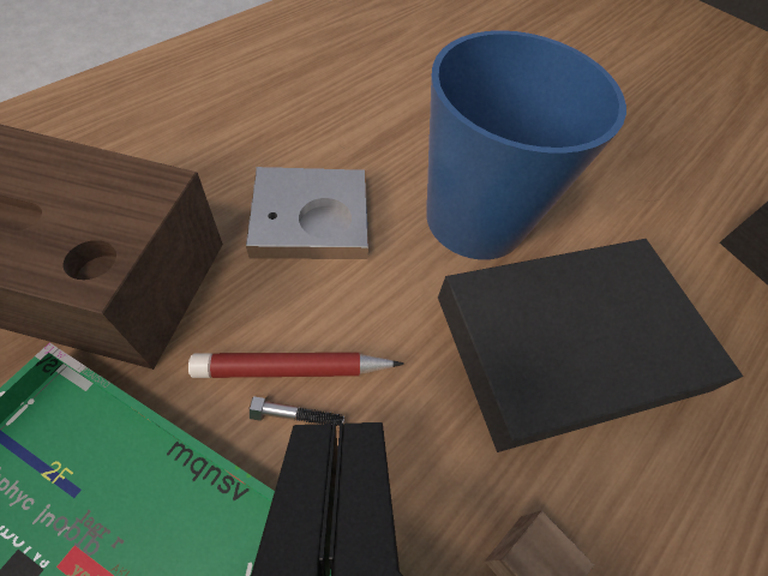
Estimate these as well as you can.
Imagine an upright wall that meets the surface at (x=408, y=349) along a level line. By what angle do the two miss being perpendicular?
0°
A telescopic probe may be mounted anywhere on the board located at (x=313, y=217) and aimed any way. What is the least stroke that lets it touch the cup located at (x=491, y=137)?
3.3 centimetres
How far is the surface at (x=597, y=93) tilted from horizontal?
82°
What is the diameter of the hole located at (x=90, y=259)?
1.8 centimetres
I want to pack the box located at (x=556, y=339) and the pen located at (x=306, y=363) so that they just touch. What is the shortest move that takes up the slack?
2.8 centimetres
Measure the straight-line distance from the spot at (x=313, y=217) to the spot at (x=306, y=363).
8.7 centimetres
